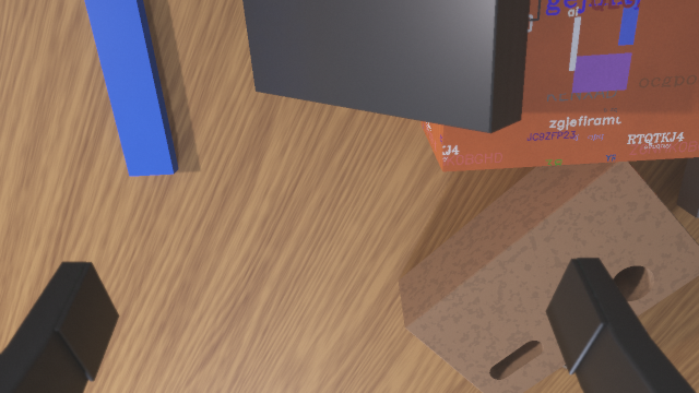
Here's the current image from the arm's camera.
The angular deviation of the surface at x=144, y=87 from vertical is 90 degrees.
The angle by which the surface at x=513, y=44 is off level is 44 degrees.
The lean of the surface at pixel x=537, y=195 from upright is 0 degrees.
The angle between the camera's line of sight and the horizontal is 67 degrees.
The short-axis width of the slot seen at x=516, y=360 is 1.1 cm.
